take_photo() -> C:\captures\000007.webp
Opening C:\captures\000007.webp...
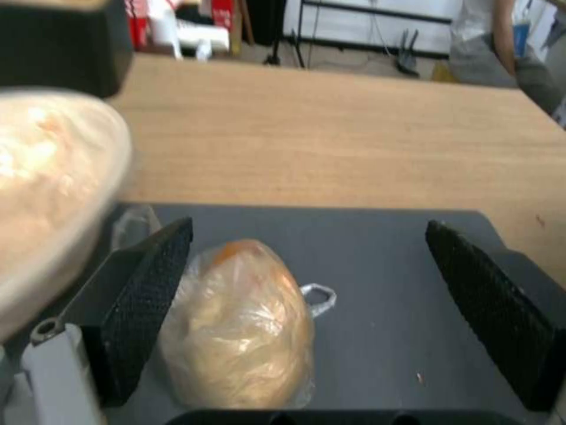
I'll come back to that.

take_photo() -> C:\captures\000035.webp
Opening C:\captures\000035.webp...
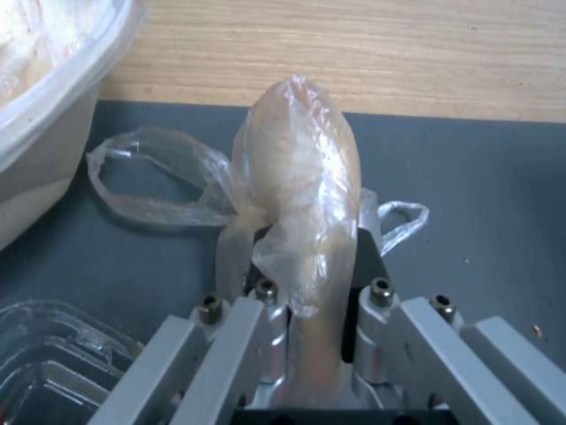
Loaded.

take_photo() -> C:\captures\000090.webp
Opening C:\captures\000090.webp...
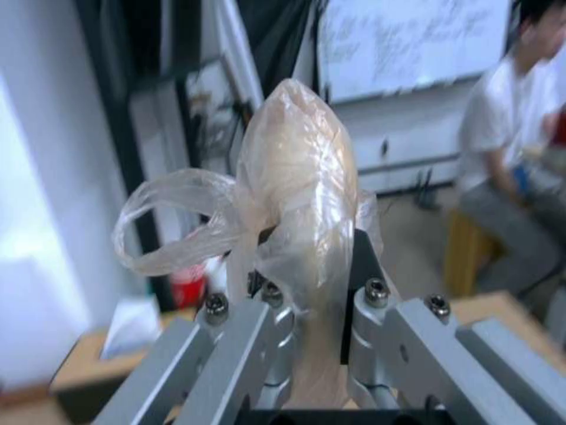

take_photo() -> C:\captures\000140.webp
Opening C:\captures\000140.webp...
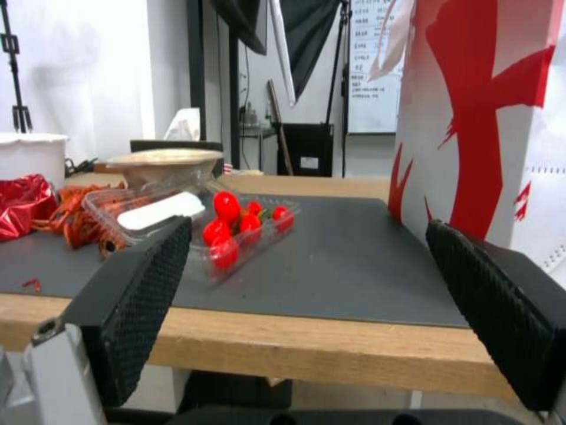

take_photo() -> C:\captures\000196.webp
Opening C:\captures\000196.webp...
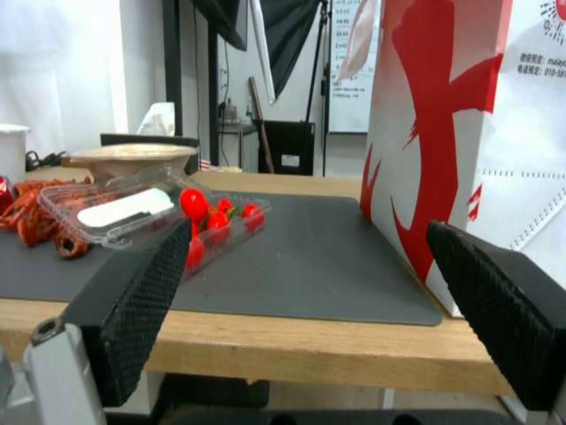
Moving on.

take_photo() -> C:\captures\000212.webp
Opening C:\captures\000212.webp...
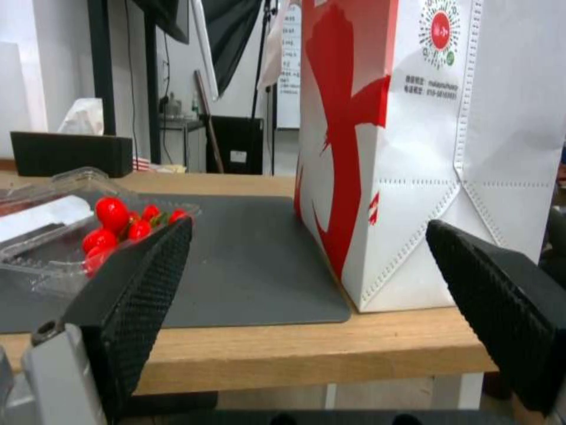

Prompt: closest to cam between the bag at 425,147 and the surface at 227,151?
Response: the bag at 425,147

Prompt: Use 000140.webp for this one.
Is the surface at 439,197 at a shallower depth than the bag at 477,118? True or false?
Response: false

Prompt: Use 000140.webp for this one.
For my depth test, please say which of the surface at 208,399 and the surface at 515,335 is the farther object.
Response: the surface at 208,399

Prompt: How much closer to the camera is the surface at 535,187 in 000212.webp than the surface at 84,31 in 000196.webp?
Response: 51.5 centimeters

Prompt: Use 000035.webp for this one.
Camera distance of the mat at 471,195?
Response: 19.0 centimeters

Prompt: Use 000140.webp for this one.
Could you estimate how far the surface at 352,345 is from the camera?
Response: 21.2 centimeters

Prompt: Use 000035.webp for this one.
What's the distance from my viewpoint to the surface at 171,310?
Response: 13.7 centimeters

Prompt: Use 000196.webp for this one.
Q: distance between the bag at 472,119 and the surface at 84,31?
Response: 96.4 centimeters

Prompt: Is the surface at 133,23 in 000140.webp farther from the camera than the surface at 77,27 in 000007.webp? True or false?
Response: true

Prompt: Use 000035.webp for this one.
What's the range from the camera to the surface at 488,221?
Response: 18.1 centimeters

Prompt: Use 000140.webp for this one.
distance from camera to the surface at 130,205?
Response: 38.2 centimeters

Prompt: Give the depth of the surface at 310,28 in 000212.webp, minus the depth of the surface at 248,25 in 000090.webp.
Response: -58.2 centimeters

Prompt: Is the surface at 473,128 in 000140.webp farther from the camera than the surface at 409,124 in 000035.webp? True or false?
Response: true

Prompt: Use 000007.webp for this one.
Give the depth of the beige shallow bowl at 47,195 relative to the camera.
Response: 21.7 centimeters

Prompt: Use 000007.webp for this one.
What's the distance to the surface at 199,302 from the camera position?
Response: 16.1 centimeters

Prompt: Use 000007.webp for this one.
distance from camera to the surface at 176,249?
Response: 10.5 centimeters

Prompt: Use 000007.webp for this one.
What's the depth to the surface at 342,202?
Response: 29.8 centimeters

